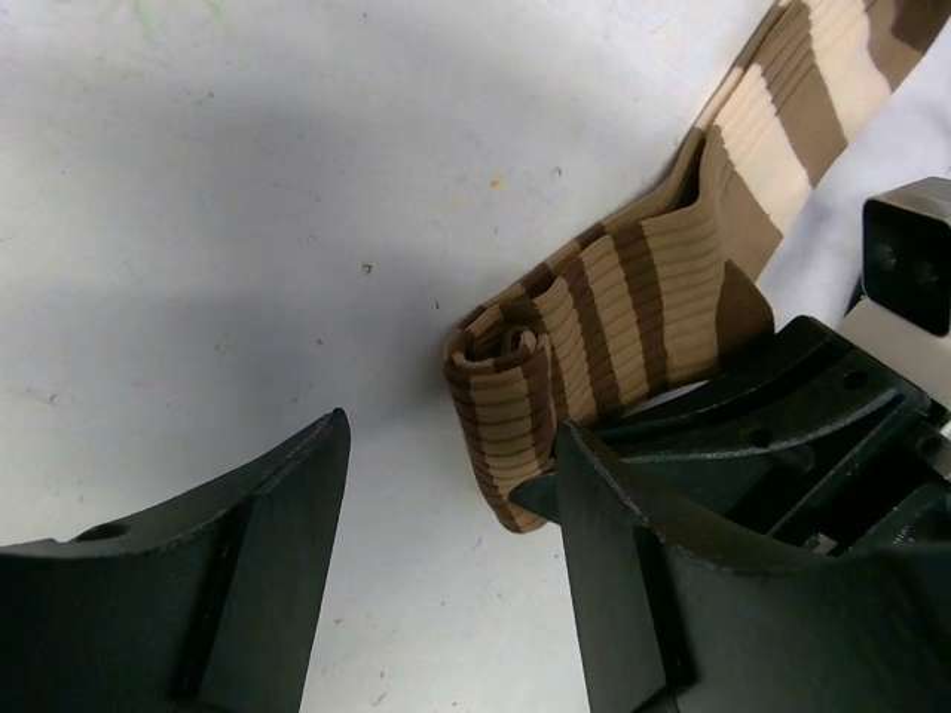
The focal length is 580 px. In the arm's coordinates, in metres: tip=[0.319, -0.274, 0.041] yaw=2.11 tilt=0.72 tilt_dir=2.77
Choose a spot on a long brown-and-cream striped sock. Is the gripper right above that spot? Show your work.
Long brown-and-cream striped sock: at (635, 311)
Spot straight below the gripper: (394, 380)
Offset right in the image ≈ 0.088 m
Offset up in the image ≈ 0.008 m
Image right, in the arm's axes = (cos(yaw), sin(yaw)) = (cos(2.11), sin(2.11)) = (-0.513, 0.858)
Image up, in the arm's axes = (-sin(yaw), cos(yaw)) = (-0.858, -0.513)
Move = offset right × image right + offset up × image up = 0.088 × (-0.513, 0.858) + 0.008 × (-0.858, -0.513) = (-0.052, 0.071) m
New position = tip + move = (0.319, -0.274) + (-0.052, 0.071) = (0.267, -0.203) m
Distance to move = √((-0.052)² + 0.071²) = 0.088 m
Lined up (within 0.02 m)? 0.088 ≥ 0.02, so no
